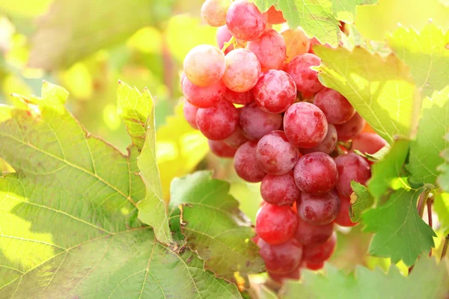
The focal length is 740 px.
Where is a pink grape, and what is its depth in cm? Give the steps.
Pixel: (275, 91)
Edge pixels: (264, 111), (285, 72)
Size in pixels = √((285 − 264)² + (111 − 72)²) = 44 px
True size ≈ 2.1 cm
Distance = focal length × true size ÷ size in pixels = 740 × 2.1 ÷ 44 = 35.3 cm
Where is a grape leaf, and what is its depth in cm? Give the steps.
Pixel: (215, 225)
Edge pixels: (183, 177), (248, 273)
Size in pixels = √((248 − 183)² + (273 − 177)²) = 116 px
True size ≈ 6.1 cm
Distance = focal length × true size ÷ size in pixels = 740 × 6.1 ÷ 116 = 38.9 cm
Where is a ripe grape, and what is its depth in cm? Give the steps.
Pixel: (280, 256)
Edge pixels: (259, 253), (301, 257)
Size in pixels = √((301 − 259)² + (257 − 253)²) = 42 px
True size ≈ 2.3 cm
Distance = focal length × true size ÷ size in pixels = 740 × 2.3 ÷ 42 = 40.5 cm
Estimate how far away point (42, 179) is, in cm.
37.8
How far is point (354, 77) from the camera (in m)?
0.334
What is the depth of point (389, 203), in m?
0.329
